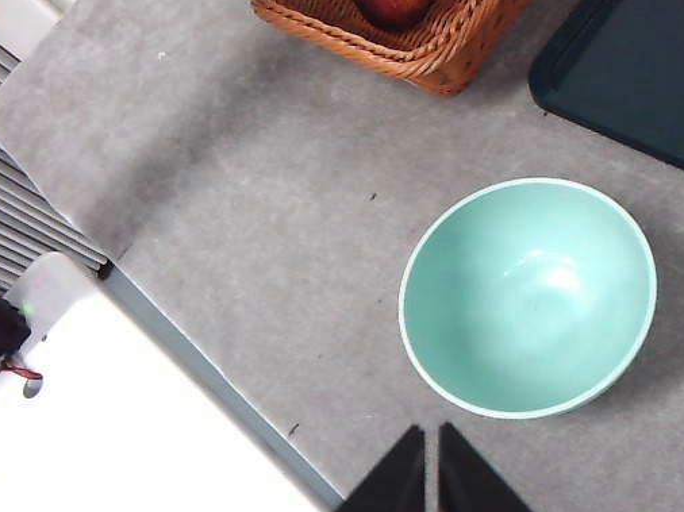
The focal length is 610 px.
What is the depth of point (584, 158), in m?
0.359
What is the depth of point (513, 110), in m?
0.391
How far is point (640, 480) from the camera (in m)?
0.284
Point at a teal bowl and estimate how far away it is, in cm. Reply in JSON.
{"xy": [527, 297], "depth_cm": 33.5}
